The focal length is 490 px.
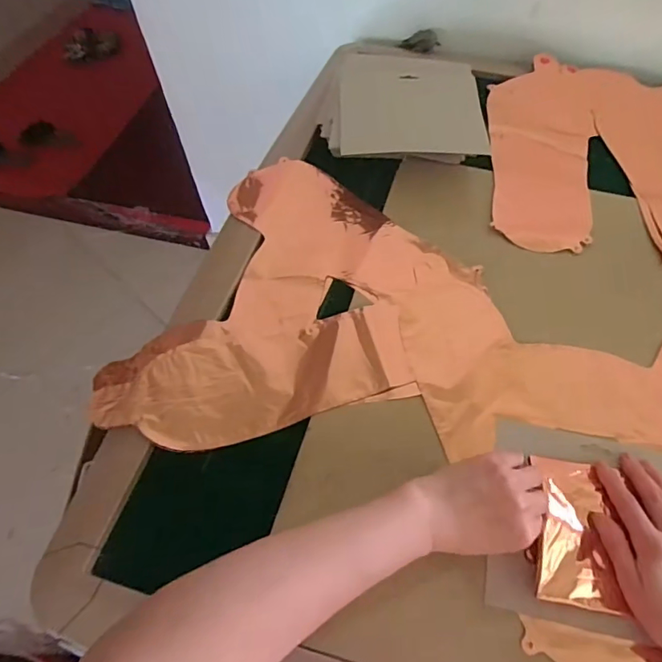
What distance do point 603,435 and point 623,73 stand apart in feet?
2.134

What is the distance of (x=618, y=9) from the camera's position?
0.708 meters

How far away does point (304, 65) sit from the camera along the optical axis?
3.274 feet

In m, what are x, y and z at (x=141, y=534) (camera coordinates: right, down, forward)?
(-0.166, 0.178, 0.458)

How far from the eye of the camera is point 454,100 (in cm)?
65.3

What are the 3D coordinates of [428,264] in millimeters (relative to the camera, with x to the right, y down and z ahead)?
(117, -81, 575)

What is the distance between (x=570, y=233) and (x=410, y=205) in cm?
20.9

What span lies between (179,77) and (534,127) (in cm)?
77.3

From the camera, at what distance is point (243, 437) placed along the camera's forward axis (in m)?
0.498

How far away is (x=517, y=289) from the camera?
567 millimetres

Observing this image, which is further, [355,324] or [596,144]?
[596,144]

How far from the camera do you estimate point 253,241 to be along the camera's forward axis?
612 mm

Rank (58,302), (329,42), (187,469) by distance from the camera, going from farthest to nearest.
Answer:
(58,302) → (329,42) → (187,469)

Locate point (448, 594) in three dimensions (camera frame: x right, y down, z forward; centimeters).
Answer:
(10.0, 21.9, 41.7)

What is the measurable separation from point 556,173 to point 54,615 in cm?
74.2

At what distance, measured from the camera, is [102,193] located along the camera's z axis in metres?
1.649

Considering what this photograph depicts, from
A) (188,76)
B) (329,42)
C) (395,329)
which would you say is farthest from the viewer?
(188,76)

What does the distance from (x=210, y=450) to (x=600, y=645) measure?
0.374 m

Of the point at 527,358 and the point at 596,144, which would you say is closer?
the point at 527,358

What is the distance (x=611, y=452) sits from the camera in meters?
0.463

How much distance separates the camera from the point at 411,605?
1.349 feet

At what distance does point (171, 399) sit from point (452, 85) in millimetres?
562

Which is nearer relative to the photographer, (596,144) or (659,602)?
(659,602)
